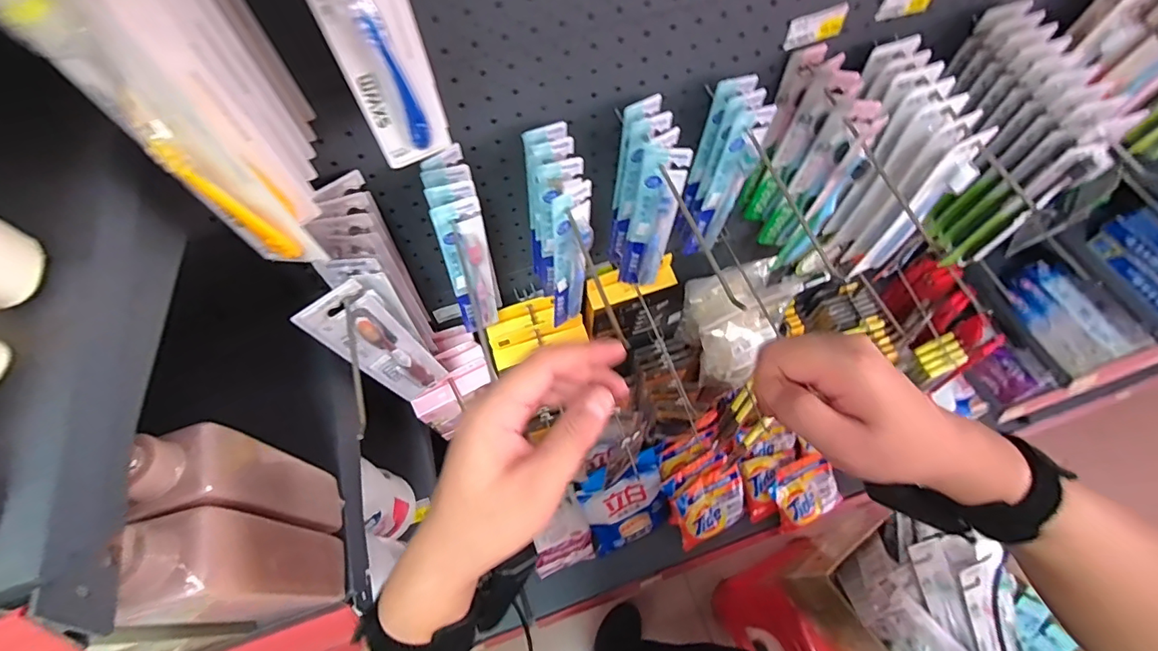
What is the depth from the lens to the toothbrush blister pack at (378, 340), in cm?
51.2
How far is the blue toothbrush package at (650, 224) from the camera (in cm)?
56.6
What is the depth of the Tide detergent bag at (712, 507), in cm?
131.7
